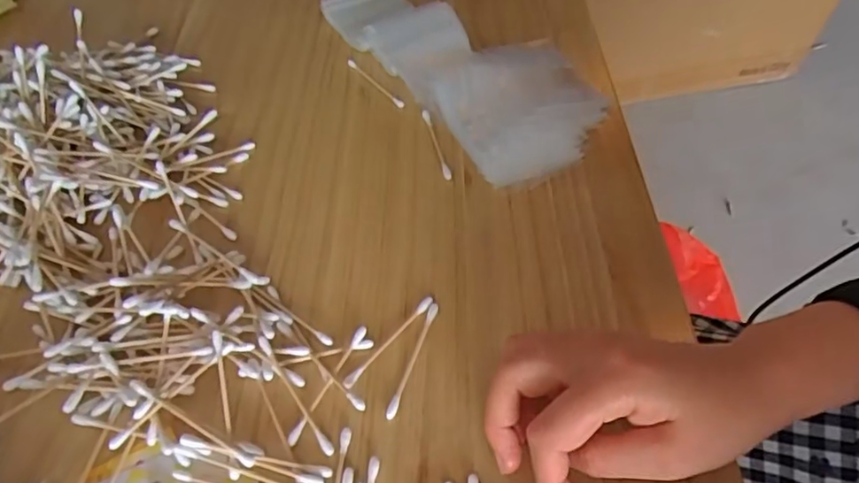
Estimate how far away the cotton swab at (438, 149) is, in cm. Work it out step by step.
Edges: (424, 109), (449, 180)
True span: about 5.3 cm
Apparent span = sqrt((449 - 424)^2 + (180 - 109)^2) = 75 px
Focal length: about 600 px
Distance from the camera = focal length * true span / apparent span = 600 * 5.3 / 75 = 42.4 cm
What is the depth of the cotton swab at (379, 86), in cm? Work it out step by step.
Edges: (347, 59), (404, 108)
True span: about 5.9 cm
Apparent span = sqrt((404 - 347)^2 + (108 - 59)^2) = 75 px
Distance from the camera = focal length * true span / apparent span = 600 * 5.9 / 75 = 47.2 cm
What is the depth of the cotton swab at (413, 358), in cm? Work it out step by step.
Edges: (436, 302), (387, 420)
True span: about 6.9 cm
Apparent span = sqrt((436 - 387)^2 + (420 - 302)^2) = 128 px
Distance from the camera = focal length * true span / apparent span = 600 * 6.9 / 128 = 32.3 cm
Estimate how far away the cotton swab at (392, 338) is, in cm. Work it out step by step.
Edges: (433, 297), (344, 386)
True span: about 6.9 cm
Apparent span = sqrt((433 - 344)^2 + (386 - 297)^2) = 126 px
Distance from the camera = focal length * true span / apparent span = 600 * 6.9 / 126 = 32.9 cm
